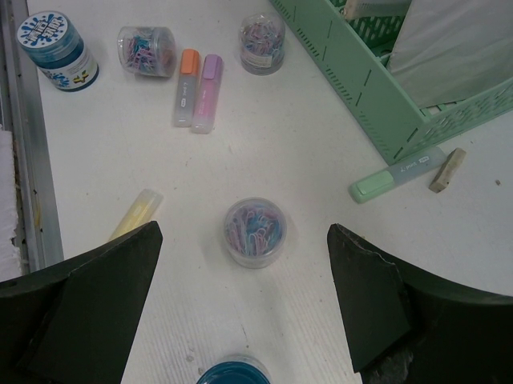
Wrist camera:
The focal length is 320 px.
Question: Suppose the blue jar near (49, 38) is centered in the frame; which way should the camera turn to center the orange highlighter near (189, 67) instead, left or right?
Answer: right

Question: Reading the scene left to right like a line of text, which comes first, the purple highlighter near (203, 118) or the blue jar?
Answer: the blue jar

